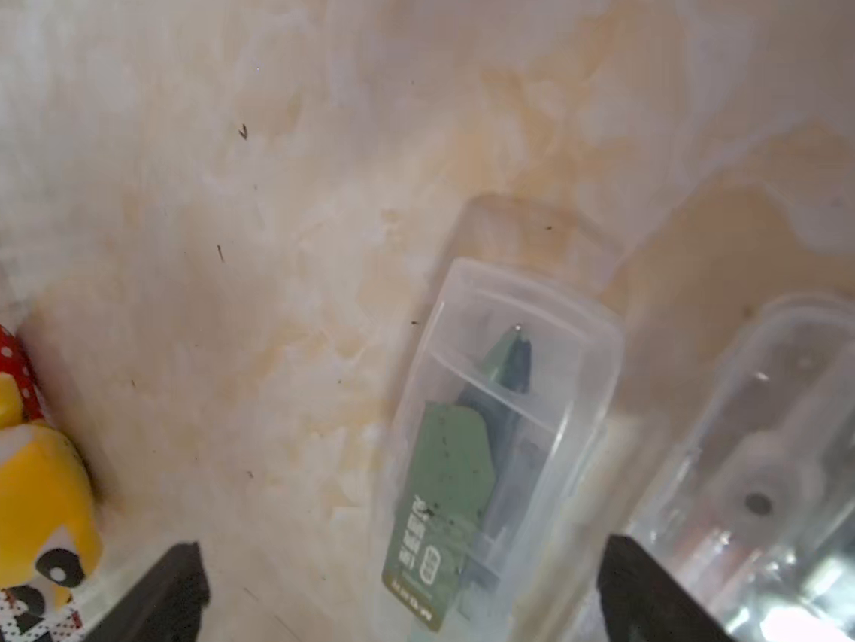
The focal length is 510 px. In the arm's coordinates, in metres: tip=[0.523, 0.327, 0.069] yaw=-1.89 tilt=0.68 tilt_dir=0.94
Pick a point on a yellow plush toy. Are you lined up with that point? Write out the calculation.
Yellow plush toy: at (12, 515)
Going straight down, the gripper lands at: (499, 464)
Error right in the image ≈ -0.293 m
Error up in the image ≈ -0.130 m
Image right, in the arm's axes = (cos(yaw), sin(yaw)) = (cos(-1.89), sin(-1.89)) = (-0.314, -0.949)
Image up, in the arm's axes = (-sin(yaw), cos(yaw)) = (0.949, -0.314)
Move = error right · image right + error up · image up = -0.293 · (-0.314, -0.949) + (-0.130) · (0.949, -0.314) = (-0.031, 0.319) m
New position = tip + move = (0.523, 0.327) + (-0.031, 0.319) = (0.492, 0.646) m
Distance to move = √((-0.031)² + 0.319²) = 0.321 m
Lined up (within 0.02 m)? 0.321 ≥ 0.02, so no
